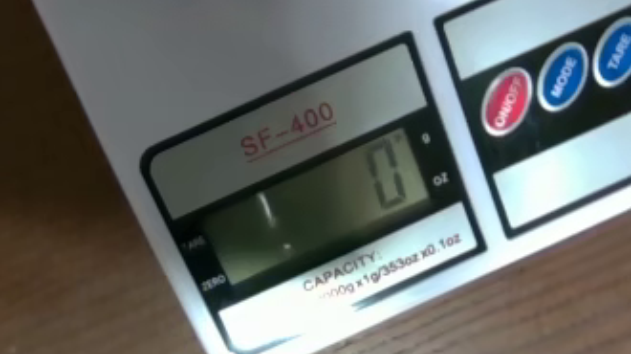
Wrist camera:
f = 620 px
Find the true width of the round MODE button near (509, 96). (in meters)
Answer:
0.012 m
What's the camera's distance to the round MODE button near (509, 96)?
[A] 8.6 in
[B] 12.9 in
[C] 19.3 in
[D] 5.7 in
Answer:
D
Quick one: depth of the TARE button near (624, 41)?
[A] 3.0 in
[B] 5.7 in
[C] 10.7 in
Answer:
B
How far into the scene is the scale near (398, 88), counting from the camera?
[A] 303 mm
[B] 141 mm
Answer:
B
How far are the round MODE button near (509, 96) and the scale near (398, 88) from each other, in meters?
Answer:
0.027 m
